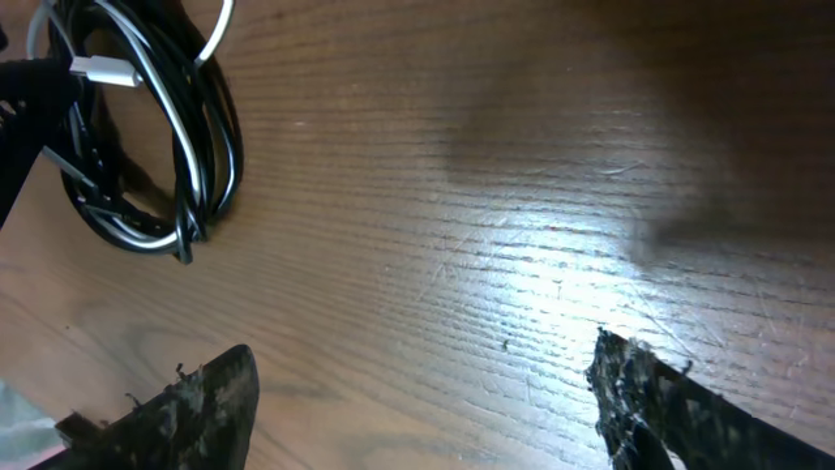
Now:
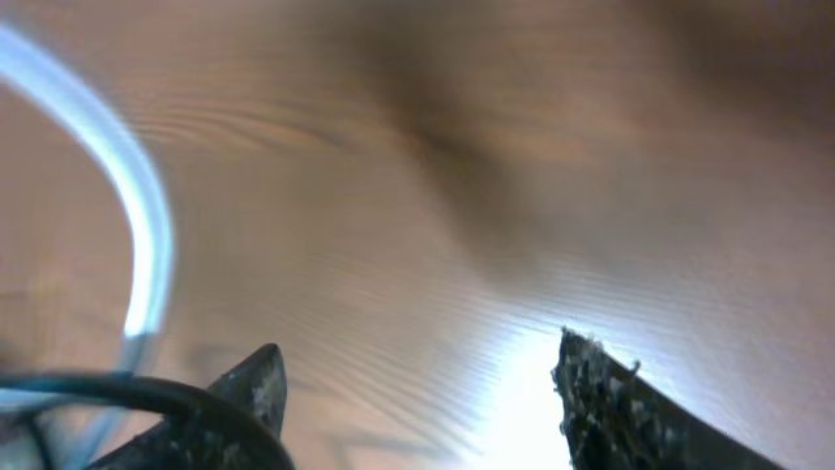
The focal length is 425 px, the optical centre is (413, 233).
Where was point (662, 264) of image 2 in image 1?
[542, 100]
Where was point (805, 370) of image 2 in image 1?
[770, 243]
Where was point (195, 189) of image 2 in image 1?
out of view
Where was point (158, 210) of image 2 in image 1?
out of view
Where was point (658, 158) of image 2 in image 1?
out of view
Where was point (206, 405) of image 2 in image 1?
on the gripper
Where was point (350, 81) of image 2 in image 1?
out of view
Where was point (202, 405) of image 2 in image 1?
on the gripper
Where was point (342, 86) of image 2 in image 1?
out of view
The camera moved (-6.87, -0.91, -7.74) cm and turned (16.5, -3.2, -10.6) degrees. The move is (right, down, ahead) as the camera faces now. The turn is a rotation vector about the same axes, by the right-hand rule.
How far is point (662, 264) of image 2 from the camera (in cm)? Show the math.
Match in image 1: (542, 100)
Lens distortion: small
Without the rotation = (542, 100) rotated by (-16.5, 3.2, 10.6) degrees = (574, 252)
Disparity in x = 574 - 662 = -88 px
Pixels from centre = 574 - 413 = 161 px
Depth = (focal length × move right - pixels from centre × move ahead) / disparity = (425 × (-6.87) - 161 × (-7.74)) / (-88) = (-2919.75 - (-1246.14)) / (-88) = -1673.61 / (-88) = 19.0 cm
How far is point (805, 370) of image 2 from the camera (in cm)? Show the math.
Match in image 1: (770, 243)
Lens distortion: small
Without the rotation = (770, 243) rotated by (-16.5, 3.2, 10.6) degrees = (821, 452)
Disparity in y = 452 - 370 = 82 px
Pixels from centre = 452 - 233 = 219 px
Depth = (focal length × move down - pixels from centre × move ahead) / disparity = (425 × (-0.91) - 219 × (-7.74)) / 82 = (-386.75 - (-1695.06)) / 82 = 1308.31 / 82 = 16.0 cm
